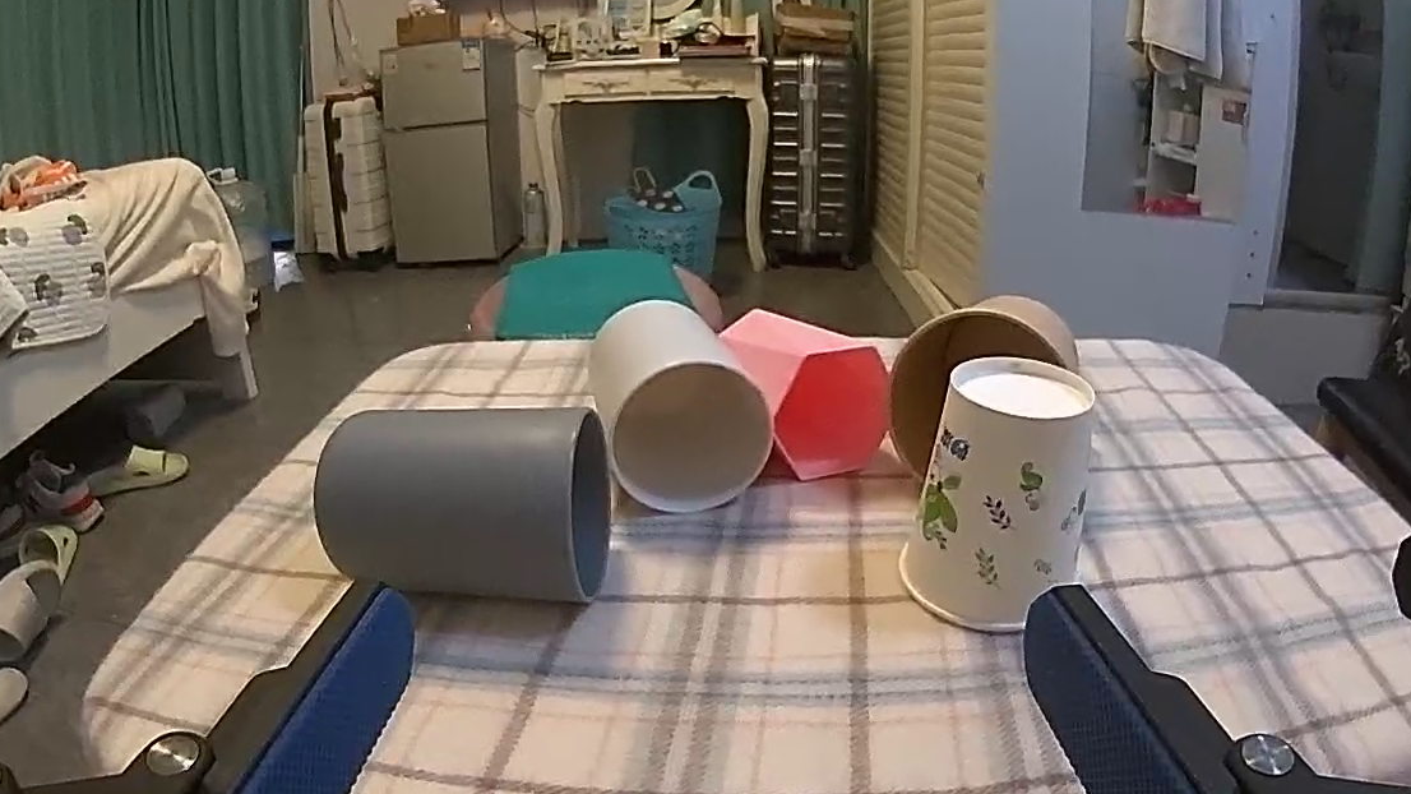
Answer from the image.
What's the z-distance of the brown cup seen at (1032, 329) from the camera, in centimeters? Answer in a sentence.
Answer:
I'd say 30.4cm.
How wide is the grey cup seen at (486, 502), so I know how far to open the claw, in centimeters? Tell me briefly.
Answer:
roughly 6.5cm
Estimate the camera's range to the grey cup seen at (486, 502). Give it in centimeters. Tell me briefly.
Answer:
Somewhere near 24.8cm.
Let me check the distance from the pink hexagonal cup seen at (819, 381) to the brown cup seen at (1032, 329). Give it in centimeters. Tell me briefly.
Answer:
Somewhere around 9.6cm.
